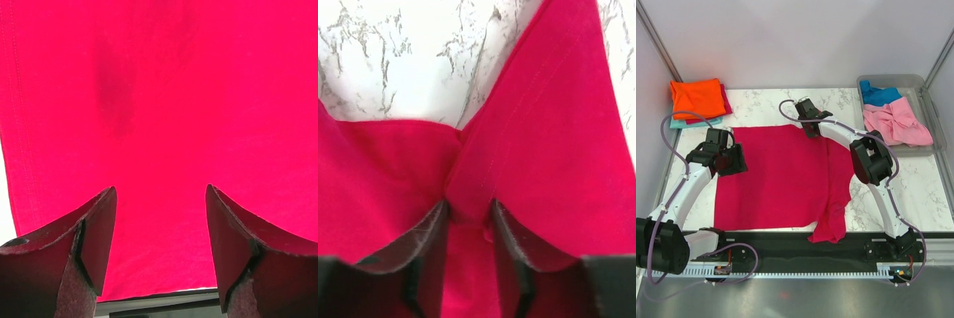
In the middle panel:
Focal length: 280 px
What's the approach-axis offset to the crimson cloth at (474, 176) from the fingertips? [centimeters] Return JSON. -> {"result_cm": 1.3}
